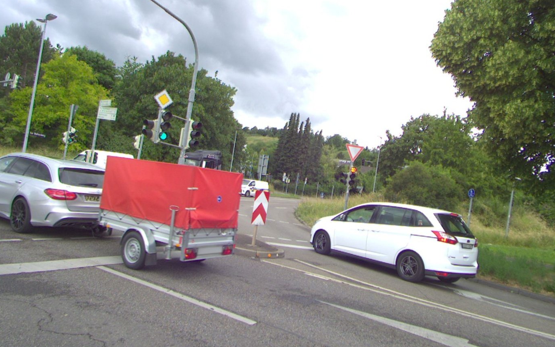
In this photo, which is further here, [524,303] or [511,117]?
[511,117]

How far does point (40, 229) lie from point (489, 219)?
27.5 metres

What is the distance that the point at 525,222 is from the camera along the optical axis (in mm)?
27387

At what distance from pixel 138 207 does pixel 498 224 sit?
27122mm

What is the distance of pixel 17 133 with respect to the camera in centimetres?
4505

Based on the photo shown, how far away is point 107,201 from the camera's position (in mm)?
7576

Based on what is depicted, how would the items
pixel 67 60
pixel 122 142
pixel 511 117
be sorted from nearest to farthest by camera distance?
1. pixel 511 117
2. pixel 67 60
3. pixel 122 142

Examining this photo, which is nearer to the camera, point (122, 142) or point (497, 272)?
point (497, 272)

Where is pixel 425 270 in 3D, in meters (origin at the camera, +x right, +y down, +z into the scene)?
(3.12, 1.96, 8.32)

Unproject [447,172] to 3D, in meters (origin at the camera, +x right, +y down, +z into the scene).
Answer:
(11.75, -0.06, 27.45)

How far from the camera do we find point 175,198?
19.1ft

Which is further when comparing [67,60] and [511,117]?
[67,60]

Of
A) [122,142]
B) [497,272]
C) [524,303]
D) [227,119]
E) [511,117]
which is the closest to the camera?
[524,303]

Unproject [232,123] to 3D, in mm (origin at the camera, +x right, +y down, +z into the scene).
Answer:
(-7237, -7802, 64693)

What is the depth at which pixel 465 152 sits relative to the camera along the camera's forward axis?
33.0 metres

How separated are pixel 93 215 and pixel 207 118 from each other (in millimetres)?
53052

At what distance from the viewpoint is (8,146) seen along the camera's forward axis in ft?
153

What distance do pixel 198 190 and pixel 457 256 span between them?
5.71 metres

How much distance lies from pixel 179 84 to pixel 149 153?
396 inches

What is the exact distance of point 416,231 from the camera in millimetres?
8633

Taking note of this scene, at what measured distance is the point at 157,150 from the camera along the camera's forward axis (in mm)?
55667

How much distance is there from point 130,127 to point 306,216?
40.1m

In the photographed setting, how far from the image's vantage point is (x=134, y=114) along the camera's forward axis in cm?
5538
